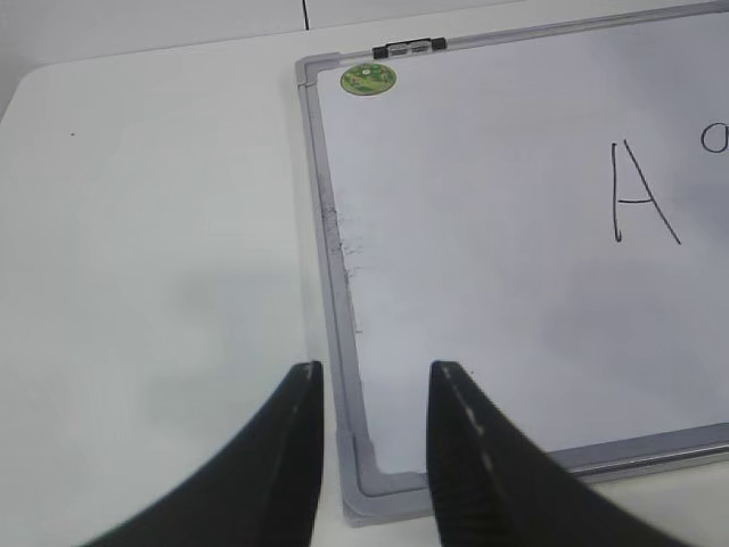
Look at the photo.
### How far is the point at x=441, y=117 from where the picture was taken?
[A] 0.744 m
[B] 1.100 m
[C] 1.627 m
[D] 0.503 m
[D] 0.503 m

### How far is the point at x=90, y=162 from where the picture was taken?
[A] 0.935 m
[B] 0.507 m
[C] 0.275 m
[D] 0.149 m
[B] 0.507 m

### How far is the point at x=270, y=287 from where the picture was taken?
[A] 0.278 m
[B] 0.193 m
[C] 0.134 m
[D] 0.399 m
[D] 0.399 m

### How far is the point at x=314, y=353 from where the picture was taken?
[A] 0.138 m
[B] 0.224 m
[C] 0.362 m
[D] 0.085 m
[C] 0.362 m

